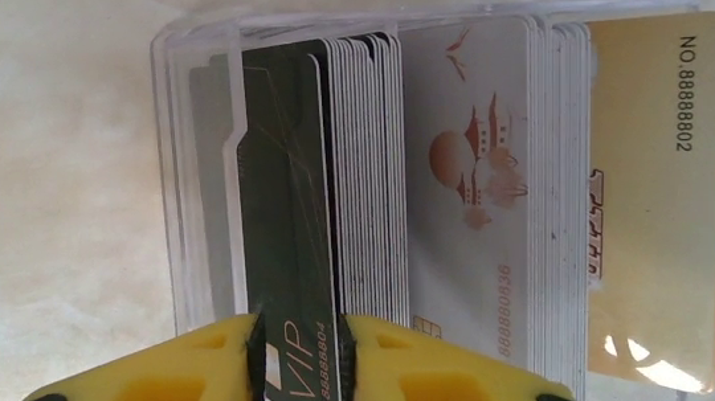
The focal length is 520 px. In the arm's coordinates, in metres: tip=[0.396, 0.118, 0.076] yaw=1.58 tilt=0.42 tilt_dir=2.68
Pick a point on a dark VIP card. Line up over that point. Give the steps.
Dark VIP card: at (281, 150)
Where the gripper would land: (257, 241)
Error right in the picture ≈ -0.002 m
Error up in the picture ≈ 0.033 m
Picture right, in the arm's axes = (cos(yaw), sin(yaw)) = (cos(1.58), sin(1.58)) = (-0.009, 1.000)
Picture up, in the arm's axes = (-sin(yaw), cos(yaw)) = (-1.000, -0.009)
Move = error right · picture right + error up · picture up = -0.002 · (-0.009, 1.000) + 0.033 · (-1.000, -0.009) = (-0.033, -0.002) m
Target = tip + move = (0.396, 0.118) + (-0.033, -0.002) = (0.363, 0.116) m
Length of the move = √((-0.033)² + (-0.002)²) = 0.033 m
Lined up already (within 0.02 m)? 0.033 ≥ 0.02, so no
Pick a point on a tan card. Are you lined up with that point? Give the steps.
Tan card: at (658, 101)
Where the gripper would land: (257, 241)
Error right in the picture ≈ 0.084 m
Error up in the picture ≈ 0.042 m
Picture right, in the arm's axes = (cos(yaw), sin(yaw)) = (cos(1.58), sin(1.58)) = (-0.009, 1.000)
Picture up, in the arm's axes = (-sin(yaw), cos(yaw)) = (-1.000, -0.009)
Move = error right · picture right + error up · picture up = 0.084 · (-0.009, 1.000) + 0.042 · (-1.000, -0.009) = (-0.043, 0.084) m
Target = tip + move = (0.396, 0.118) + (-0.043, 0.084) = (0.353, 0.202) m
Length of the move = √((-0.043)² + 0.084²) = 0.094 m
Lined up (within 0.02 m)? 0.094 ≥ 0.02, so no
